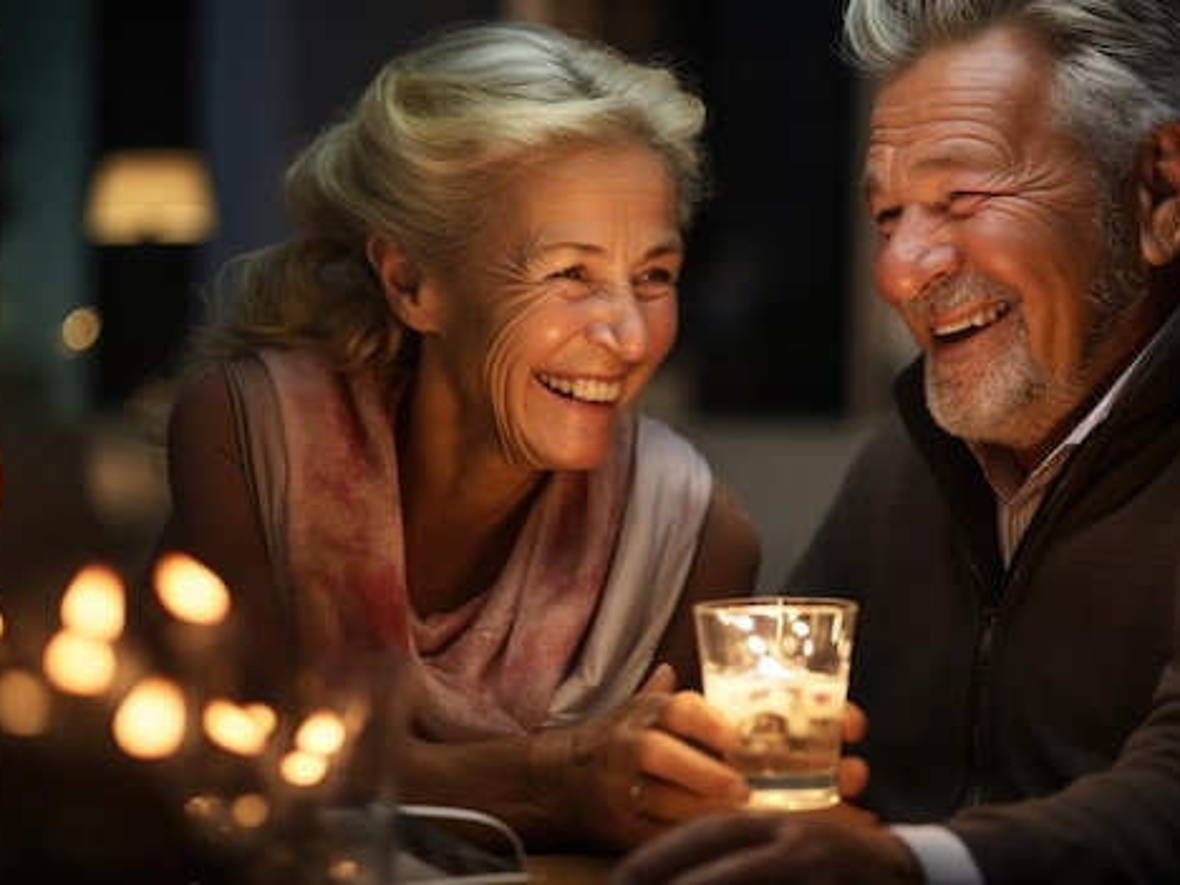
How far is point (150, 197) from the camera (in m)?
6.051
